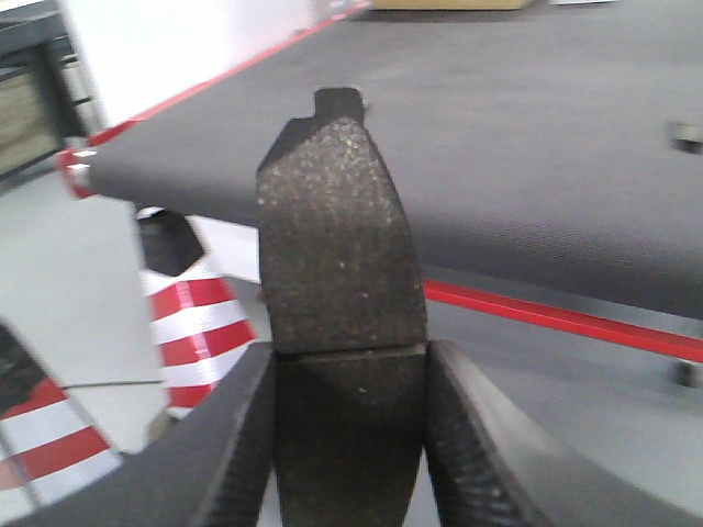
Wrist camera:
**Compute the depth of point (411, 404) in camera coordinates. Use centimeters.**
11.1 centimeters.

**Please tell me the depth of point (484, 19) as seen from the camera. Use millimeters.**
1361 millimeters.

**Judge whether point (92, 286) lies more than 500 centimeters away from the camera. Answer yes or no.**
No.

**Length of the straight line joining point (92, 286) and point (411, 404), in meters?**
2.287 meters.

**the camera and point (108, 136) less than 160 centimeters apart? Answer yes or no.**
Yes.

